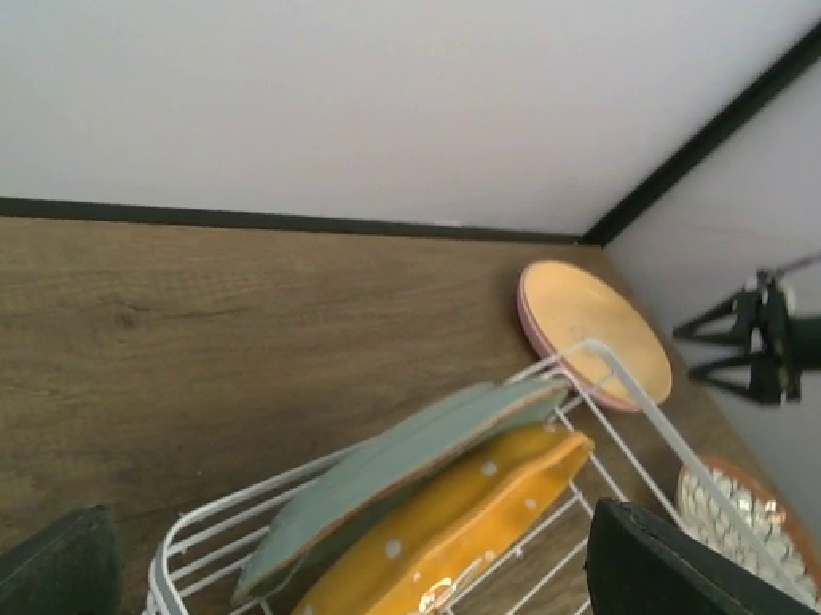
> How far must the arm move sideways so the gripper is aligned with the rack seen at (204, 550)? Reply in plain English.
Lining my fingers up with the rack seen at (204, 550) takes a sideways move of 8.6 centimeters to the left.
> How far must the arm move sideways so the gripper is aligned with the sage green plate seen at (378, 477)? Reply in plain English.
Lining my fingers up with the sage green plate seen at (378, 477) takes a sideways move of 1.0 centimeters to the right.
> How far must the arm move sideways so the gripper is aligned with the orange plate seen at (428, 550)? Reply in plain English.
Lining my fingers up with the orange plate seen at (428, 550) takes a sideways move of 2.7 centimeters to the right.
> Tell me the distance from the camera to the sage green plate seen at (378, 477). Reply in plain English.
From the viewpoint of this photo, the sage green plate seen at (378, 477) is 23.8 centimeters away.
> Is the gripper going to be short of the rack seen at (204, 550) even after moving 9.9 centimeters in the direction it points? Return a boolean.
True
